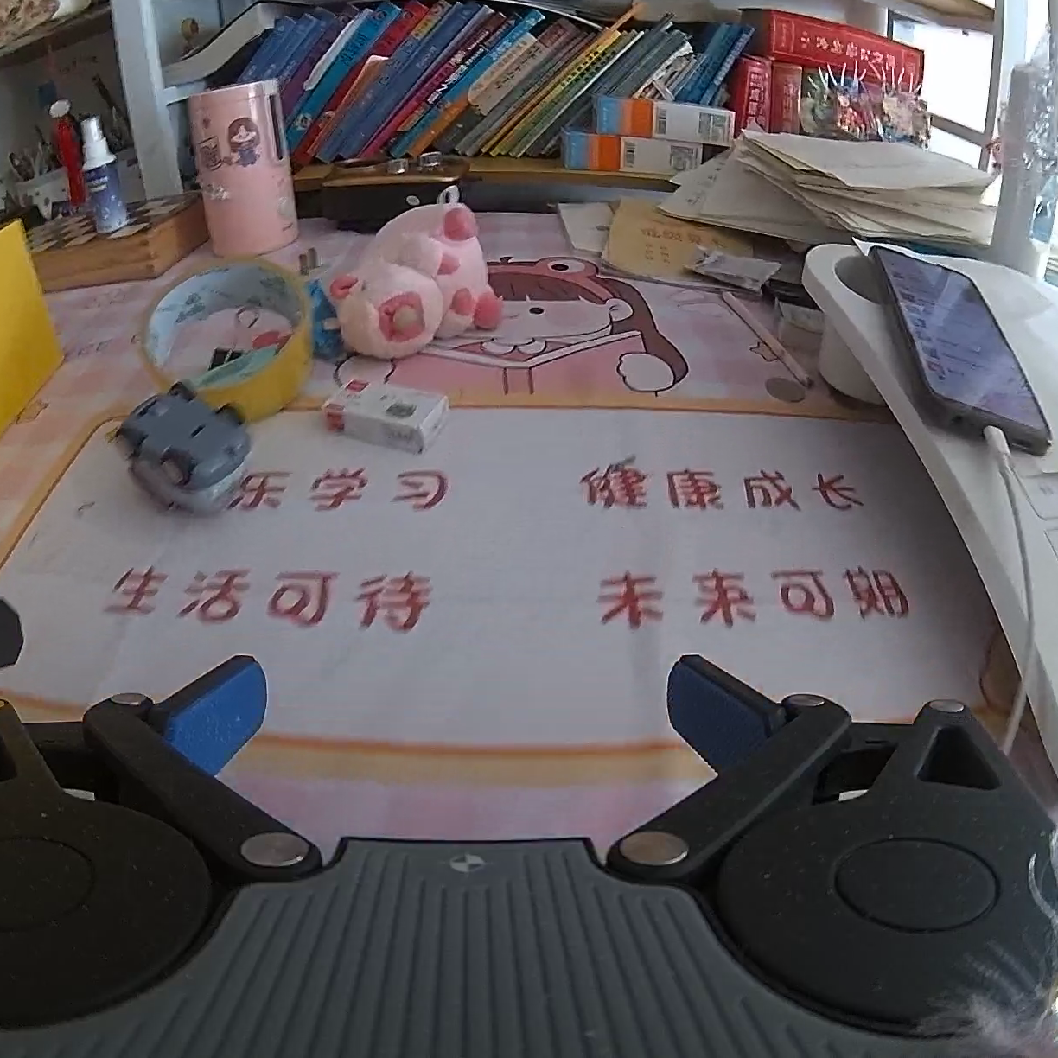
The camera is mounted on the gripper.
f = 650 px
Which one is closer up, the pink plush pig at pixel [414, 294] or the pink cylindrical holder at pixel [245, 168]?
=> The pink plush pig.
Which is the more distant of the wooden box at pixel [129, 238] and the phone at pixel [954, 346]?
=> I think the wooden box.
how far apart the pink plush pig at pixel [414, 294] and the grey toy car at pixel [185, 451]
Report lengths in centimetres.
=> 16.2cm or so.
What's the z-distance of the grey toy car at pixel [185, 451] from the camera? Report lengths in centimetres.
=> About 25.0cm from the camera.
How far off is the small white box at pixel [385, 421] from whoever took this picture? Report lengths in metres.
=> I'd estimate 0.303m.
